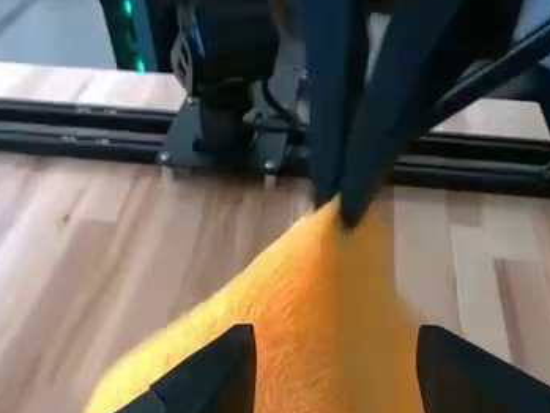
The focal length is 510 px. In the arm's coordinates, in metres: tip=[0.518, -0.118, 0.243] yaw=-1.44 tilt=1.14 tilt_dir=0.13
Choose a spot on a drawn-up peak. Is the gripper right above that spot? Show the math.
Drawn-up peak: pixel (341, 234)
Going straight down, the gripper lands: below the picture
Error right in the picture ~ 0.001 m
Error up in the picture ~ 0.035 m
Picture right, in the arm's axes = (cos(yaw), sin(yaw)) = (cos(-1.44), sin(-1.44)) = (0.130, -0.991)
Picture up, in the arm's axes = (-sin(yaw), cos(yaw)) = (0.991, 0.130)
Move = error right * picture right + error up * picture up = 0.001 * (0.130, -0.991) + 0.035 * (0.991, 0.130) = (0.035, 0.004) m
Goal = tip + move = (0.518, -0.118) + (0.035, 0.004) = (0.553, -0.114) m
Distance to move = sqrt(0.035**2 + 0.004**2) = 0.035 m
Lined up (within 0.02 m)? 0.035 >= 0.02, so no
